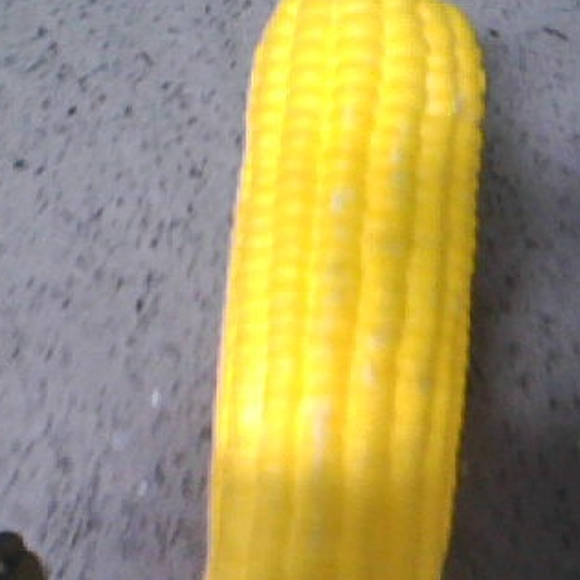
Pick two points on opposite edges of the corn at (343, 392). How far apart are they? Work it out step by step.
Physical size ≈ 4.6 cm
Endpoints: (219, 383), (462, 402)
Apparent size = √((462 − 219)² + (402 − 383)²) = 244 px
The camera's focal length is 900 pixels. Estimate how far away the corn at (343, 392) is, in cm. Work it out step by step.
Depth = focal length × physical size / apparent size = 900 × 4.6 / 244 = 17.0 cm
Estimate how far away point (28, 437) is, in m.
0.20
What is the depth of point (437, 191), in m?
0.17
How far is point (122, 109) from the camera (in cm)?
21.6
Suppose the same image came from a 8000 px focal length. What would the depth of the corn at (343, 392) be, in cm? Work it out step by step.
Depth = focal length × physical size / apparent size = 8000 × 4.6 / 244 = 150.8 cm
